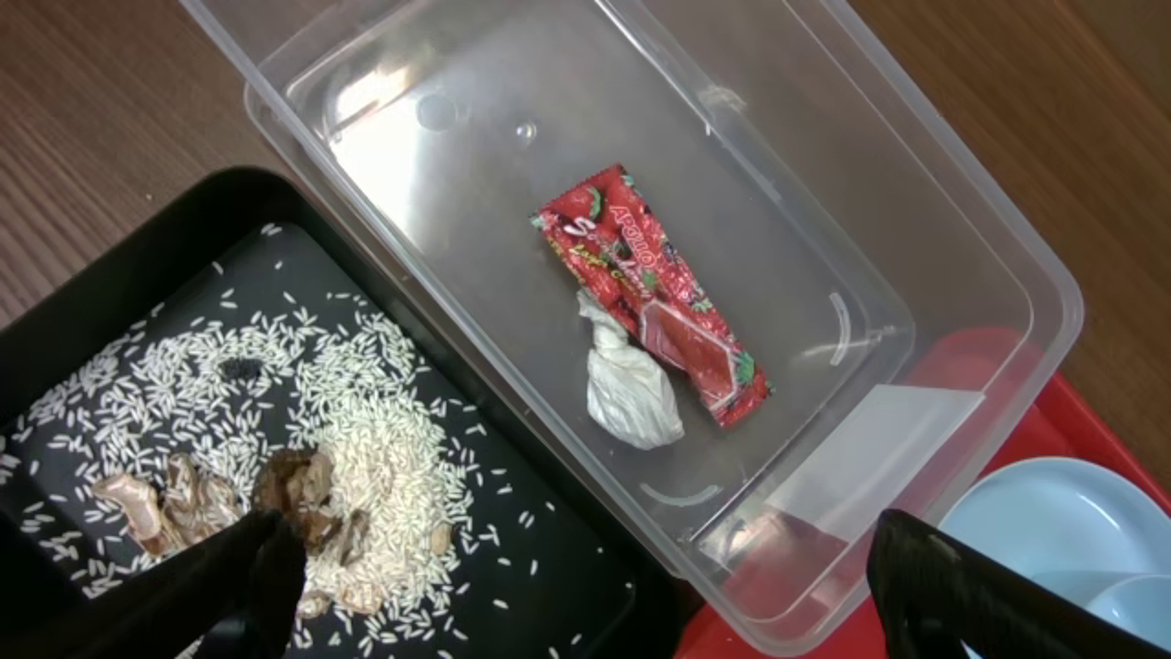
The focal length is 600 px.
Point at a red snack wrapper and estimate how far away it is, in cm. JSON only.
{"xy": [599, 226], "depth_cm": 28.0}
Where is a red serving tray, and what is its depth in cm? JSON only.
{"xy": [1063, 429], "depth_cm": 32.8}
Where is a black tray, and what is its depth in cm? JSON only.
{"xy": [595, 595], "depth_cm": 27.6}
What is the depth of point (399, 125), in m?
0.289
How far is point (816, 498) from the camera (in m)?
0.248
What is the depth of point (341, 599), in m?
0.254
